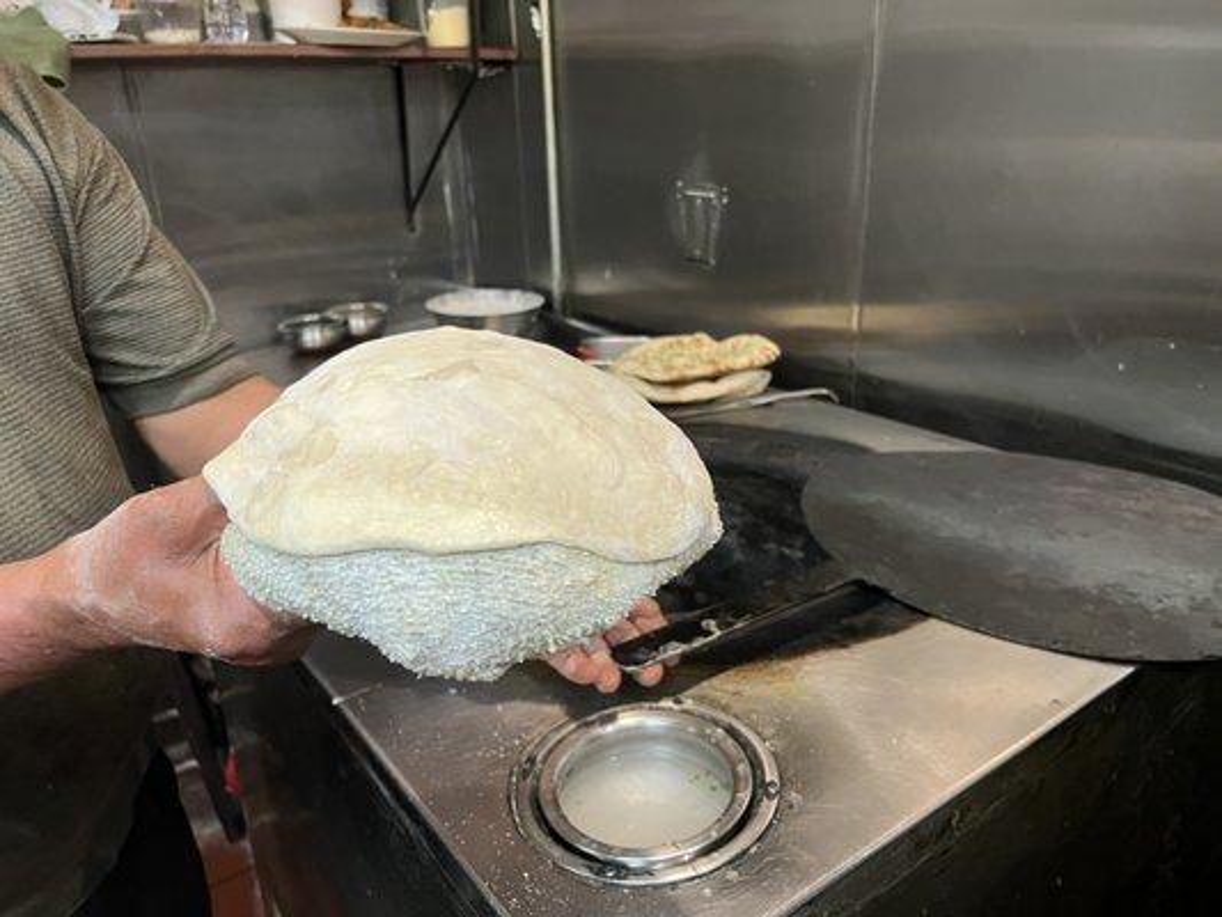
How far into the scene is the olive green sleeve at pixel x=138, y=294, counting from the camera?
About 899 mm.
